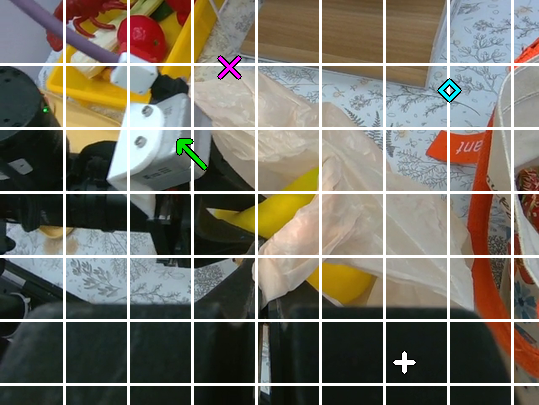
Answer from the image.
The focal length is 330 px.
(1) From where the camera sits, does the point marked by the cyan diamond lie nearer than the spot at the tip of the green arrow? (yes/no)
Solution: no
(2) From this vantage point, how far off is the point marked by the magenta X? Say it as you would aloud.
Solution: five hundred forty-two millimetres
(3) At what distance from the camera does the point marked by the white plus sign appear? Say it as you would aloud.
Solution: thirty-one millimetres
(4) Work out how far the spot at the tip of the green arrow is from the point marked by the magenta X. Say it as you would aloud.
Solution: four hundred twenty-eight millimetres
